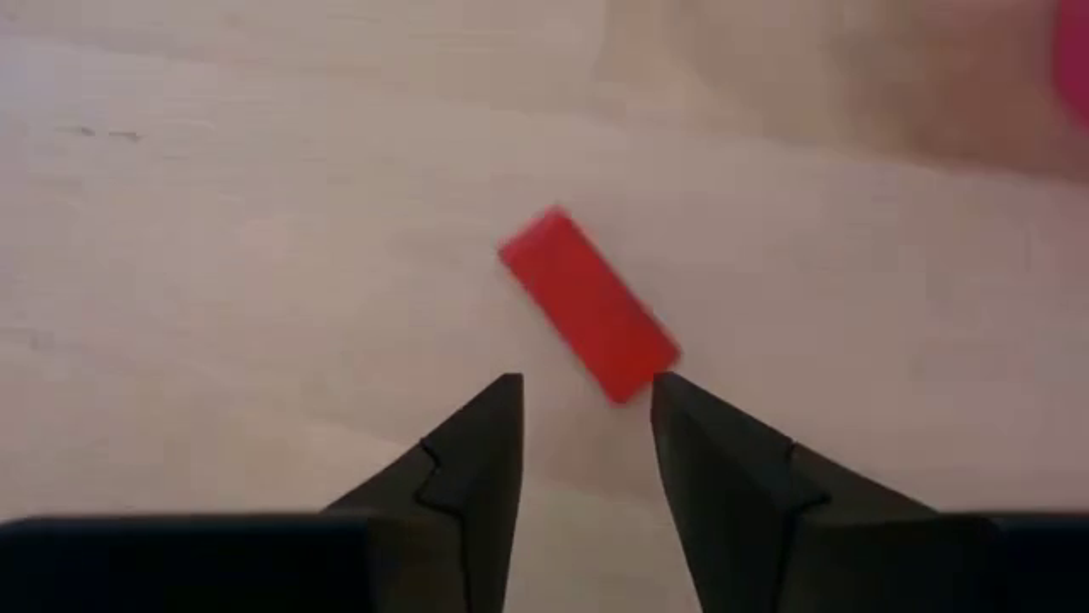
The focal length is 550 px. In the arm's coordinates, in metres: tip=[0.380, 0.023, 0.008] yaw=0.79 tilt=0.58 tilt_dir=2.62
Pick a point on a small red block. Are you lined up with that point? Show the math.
Small red block: at (591, 307)
Going straight down, the gripper lands at: (602, 399)
Gap right in the image ≈ -0.002 m
Gap up in the image ≈ 0.022 m
Image right, in the arm's axes = (cos(yaw), sin(yaw)) = (cos(0.79), sin(0.79)) = (0.704, 0.710)
Image up, in the arm's axes = (-sin(yaw), cos(yaw)) = (-0.710, 0.704)
Move = gap right · image right + gap up · image up = -0.002 · (0.704, 0.710) + 0.022 · (-0.710, 0.704) = (-0.017, 0.014) m
Target = tip + move = (0.380, 0.023) + (-0.017, 0.014) = (0.363, 0.037) m
Length of the move = √((-0.017)² + 0.014²) = 0.022 m
Lined up (within 0.02 m)? 0.022 ≥ 0.02, so no
